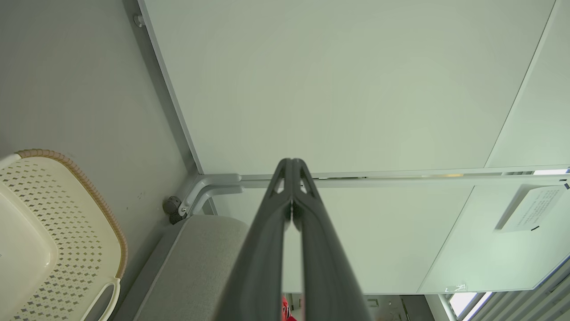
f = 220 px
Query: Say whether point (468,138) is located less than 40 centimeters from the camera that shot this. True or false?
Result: False.
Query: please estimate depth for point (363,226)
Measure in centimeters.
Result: ~106.4 centimeters.
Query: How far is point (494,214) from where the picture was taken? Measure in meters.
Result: ~0.976 meters.
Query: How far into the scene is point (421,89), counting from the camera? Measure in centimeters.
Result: ~68.4 centimeters.
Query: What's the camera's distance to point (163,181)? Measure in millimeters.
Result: ~785 millimeters.
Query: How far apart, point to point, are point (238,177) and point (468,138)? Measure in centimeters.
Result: ~88.2 centimeters.
